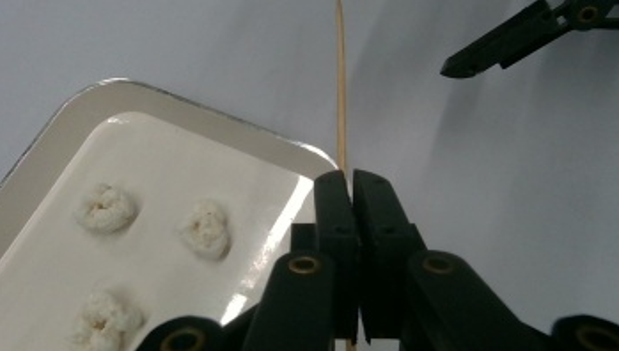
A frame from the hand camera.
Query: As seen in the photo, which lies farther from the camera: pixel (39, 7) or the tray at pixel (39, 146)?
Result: pixel (39, 7)
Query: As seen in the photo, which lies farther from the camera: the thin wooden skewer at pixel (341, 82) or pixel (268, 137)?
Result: thin wooden skewer at pixel (341, 82)
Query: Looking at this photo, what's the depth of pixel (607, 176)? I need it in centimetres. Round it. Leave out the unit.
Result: 17
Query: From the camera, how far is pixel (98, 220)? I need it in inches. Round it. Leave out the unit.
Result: 7
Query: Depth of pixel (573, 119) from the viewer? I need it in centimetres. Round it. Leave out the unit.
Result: 19
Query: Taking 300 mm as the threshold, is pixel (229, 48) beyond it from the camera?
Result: Nope
